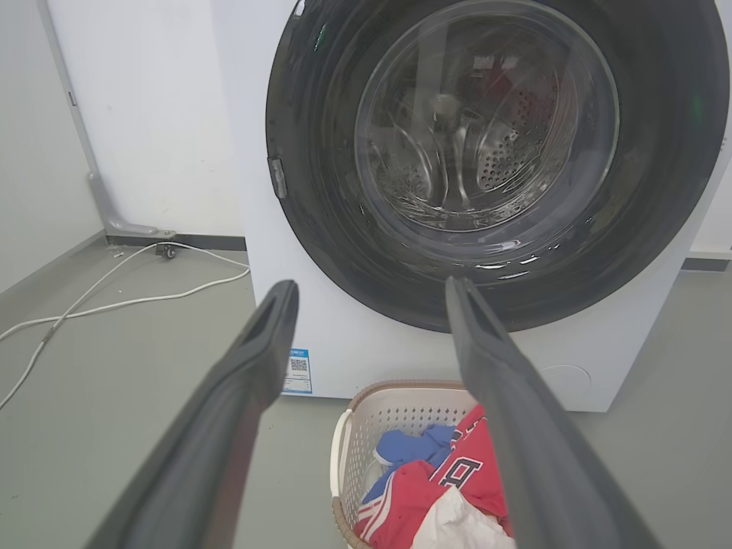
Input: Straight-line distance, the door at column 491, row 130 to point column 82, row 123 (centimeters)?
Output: 118.0 cm.
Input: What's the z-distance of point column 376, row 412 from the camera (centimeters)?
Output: 56.9 cm.
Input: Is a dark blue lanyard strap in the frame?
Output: No.
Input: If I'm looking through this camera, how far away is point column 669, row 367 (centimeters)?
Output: 77.4 cm.
